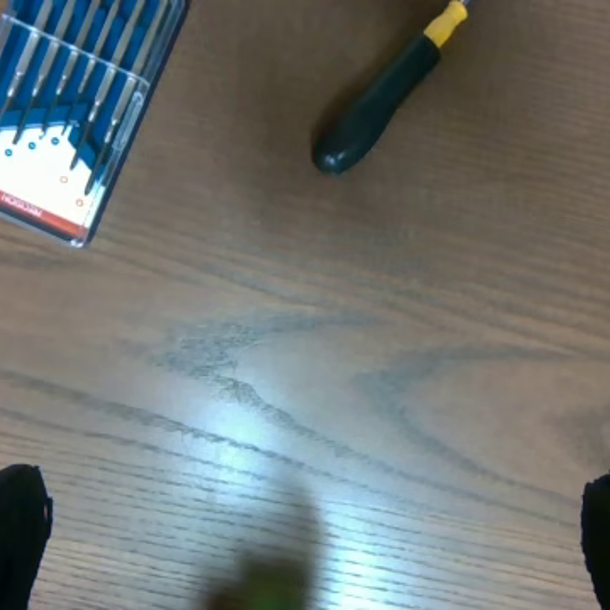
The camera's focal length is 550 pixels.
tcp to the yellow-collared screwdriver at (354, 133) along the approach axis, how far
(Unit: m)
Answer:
0.192 meters
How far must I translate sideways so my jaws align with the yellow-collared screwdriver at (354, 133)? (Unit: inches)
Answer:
right 0.7 inches
